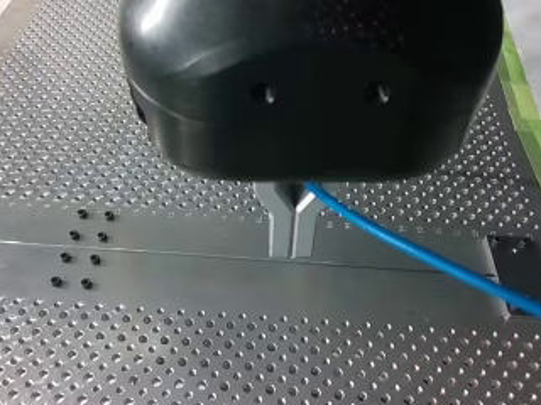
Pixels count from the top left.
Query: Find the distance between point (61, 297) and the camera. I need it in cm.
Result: About 49.7 cm.
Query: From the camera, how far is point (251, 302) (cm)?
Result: About 50.4 cm.
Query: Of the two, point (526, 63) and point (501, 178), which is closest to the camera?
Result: Point (501, 178).
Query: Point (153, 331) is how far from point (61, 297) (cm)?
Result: About 10.0 cm.
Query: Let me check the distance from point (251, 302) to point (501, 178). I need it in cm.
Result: About 35.5 cm.
